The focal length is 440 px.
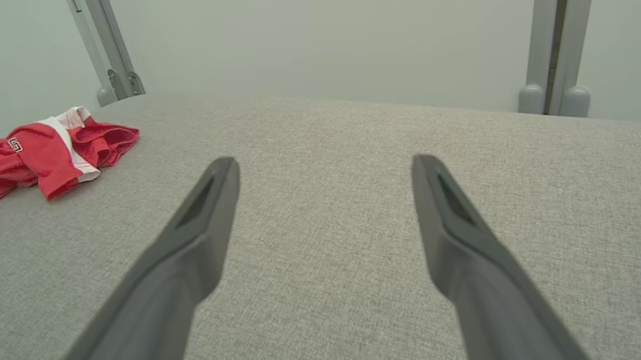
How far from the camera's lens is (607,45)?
67.9cm

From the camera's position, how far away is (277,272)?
0.989ft

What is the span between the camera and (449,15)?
74.9 cm

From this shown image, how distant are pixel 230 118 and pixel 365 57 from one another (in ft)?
1.436

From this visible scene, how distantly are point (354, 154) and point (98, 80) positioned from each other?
86.4cm

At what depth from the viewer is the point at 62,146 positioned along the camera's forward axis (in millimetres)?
422

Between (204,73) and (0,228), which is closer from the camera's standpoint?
(0,228)

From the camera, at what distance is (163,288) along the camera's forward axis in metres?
0.075

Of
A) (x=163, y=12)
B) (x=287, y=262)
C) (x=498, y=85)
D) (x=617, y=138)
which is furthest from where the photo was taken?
(x=163, y=12)

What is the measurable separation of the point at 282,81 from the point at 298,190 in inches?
25.74

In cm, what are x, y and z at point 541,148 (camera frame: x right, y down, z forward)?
(19.2, -2.8, 38.0)

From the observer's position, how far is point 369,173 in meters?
0.375

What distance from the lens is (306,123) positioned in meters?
0.474

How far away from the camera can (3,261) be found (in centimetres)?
35.8

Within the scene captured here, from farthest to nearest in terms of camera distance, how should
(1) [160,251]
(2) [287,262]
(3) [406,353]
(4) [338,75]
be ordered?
(4) [338,75]
(2) [287,262]
(3) [406,353]
(1) [160,251]

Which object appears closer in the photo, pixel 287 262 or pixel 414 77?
pixel 287 262

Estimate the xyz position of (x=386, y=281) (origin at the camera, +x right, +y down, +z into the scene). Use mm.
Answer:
(41, 63, 281)

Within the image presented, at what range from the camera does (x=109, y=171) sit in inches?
17.46

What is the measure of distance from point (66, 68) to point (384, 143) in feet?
2.787

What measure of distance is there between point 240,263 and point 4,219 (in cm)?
26.5

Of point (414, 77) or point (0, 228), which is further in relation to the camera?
point (414, 77)

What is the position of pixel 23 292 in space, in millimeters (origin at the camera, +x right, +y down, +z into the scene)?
(-223, 85, 327)

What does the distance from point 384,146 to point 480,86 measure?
481 millimetres
